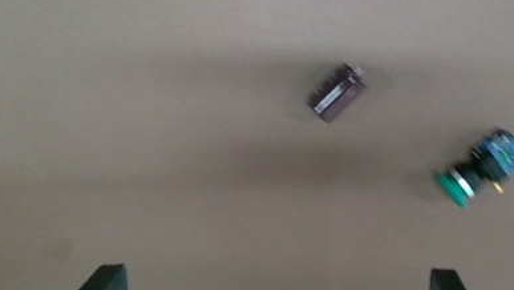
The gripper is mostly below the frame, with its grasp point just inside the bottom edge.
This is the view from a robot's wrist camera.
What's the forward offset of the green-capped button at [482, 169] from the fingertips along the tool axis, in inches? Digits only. 12.0
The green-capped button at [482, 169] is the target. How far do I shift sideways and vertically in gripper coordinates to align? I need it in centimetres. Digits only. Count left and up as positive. -16.7, -4.8
